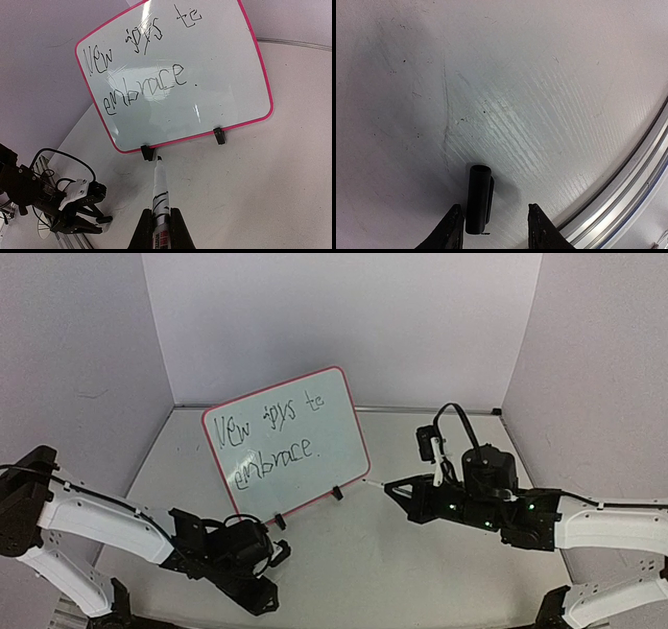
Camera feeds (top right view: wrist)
Along the viewing direction, how far away is the surface at (x=401, y=69) (cm)? Number only.
7.5
what depth is the black marker cap at pixel (x=478, y=200) at
Give it in cm. Number only.
8.8
How far does the camera sit from the surface at (x=548, y=160) (cm)? Number only.
10.4
What's the camera's distance to the surface at (x=588, y=88) (cm)? Number only.
10.4
For the log: distance between the surface at (x=638, y=103) and the black marker cap at pixel (x=478, y=200) (cm)? Number only.
15.2
